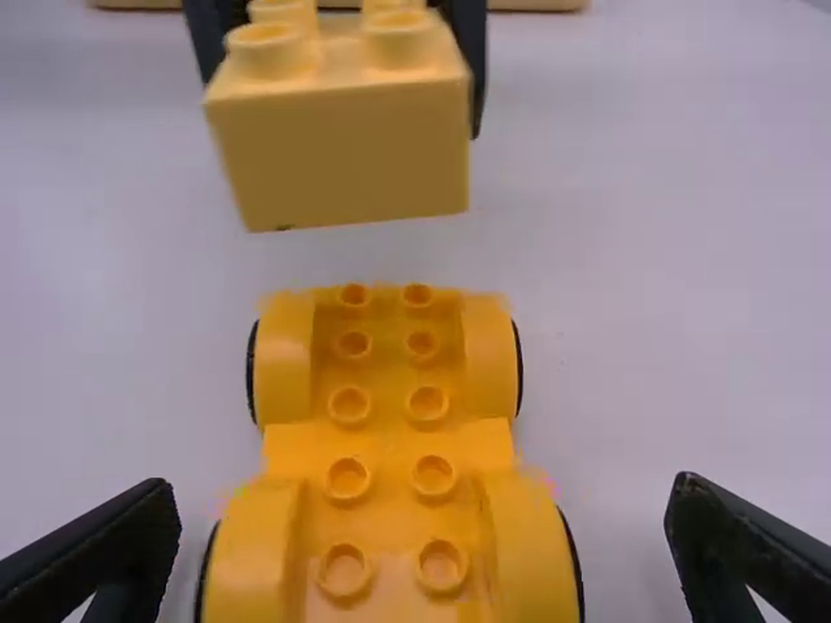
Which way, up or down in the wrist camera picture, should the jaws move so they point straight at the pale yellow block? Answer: Up
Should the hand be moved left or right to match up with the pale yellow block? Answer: Left
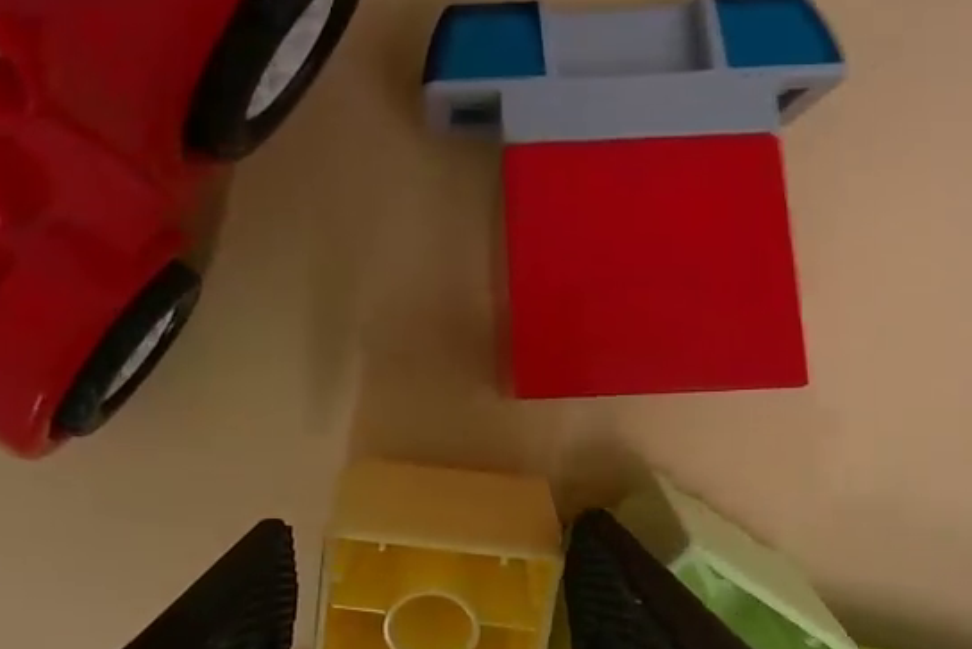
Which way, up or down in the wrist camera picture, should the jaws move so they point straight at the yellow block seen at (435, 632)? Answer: Down
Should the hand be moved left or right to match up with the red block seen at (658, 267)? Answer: Right
